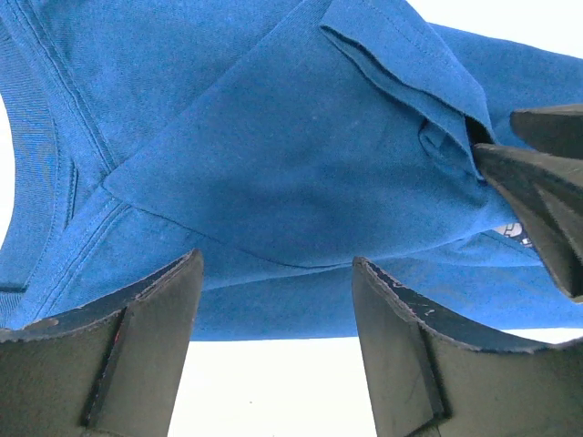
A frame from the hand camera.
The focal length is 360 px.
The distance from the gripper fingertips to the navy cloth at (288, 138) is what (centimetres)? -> 6.8
